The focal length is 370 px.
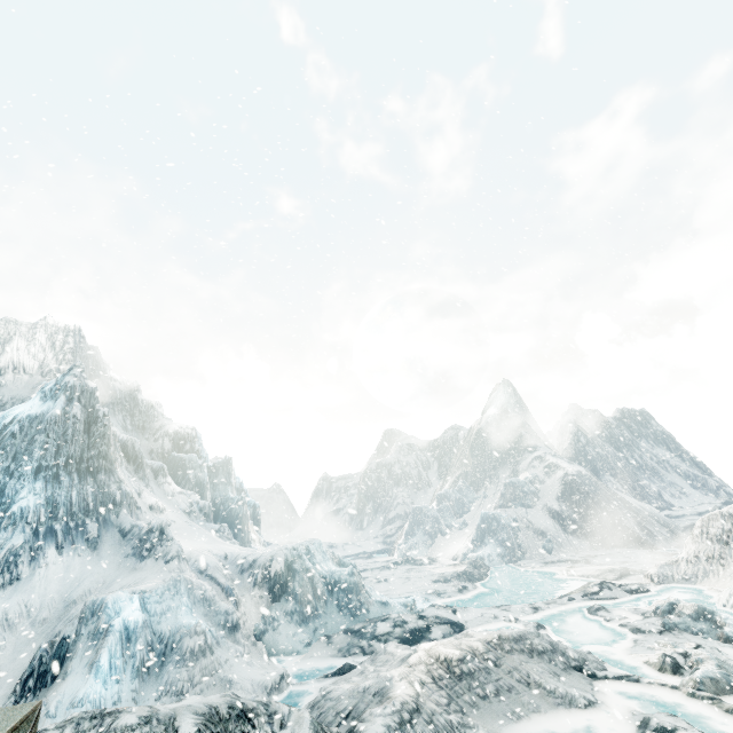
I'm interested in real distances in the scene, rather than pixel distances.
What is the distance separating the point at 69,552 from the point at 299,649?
560 inches

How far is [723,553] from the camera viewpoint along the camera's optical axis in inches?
1080

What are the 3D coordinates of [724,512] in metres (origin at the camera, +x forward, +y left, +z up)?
(28.94, -28.26, -11.53)

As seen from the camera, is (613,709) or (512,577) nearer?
(613,709)

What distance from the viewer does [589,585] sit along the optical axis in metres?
27.0

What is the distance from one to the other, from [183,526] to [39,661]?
1626 cm

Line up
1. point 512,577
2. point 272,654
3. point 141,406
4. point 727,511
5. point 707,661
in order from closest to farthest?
point 707,661
point 272,654
point 727,511
point 512,577
point 141,406

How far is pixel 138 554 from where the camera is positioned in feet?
71.6

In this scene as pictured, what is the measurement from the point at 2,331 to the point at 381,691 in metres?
43.0

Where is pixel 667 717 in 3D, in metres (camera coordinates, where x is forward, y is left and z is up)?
(10.95, -8.98, -10.48)

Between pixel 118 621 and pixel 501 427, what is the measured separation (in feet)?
243

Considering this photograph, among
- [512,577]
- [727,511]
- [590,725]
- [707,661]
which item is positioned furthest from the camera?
[512,577]

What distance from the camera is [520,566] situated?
4150cm

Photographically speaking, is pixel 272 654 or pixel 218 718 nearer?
pixel 218 718

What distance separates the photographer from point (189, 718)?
884 cm

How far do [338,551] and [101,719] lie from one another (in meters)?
72.2

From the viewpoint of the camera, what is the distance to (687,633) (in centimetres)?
1748

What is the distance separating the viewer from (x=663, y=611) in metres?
19.5

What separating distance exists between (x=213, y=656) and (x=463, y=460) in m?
67.2

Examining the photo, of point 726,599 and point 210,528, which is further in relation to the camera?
point 210,528

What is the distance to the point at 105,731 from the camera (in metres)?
8.20

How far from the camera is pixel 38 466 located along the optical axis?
22.7 m

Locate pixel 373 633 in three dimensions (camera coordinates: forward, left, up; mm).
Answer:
(20359, -414, -14856)
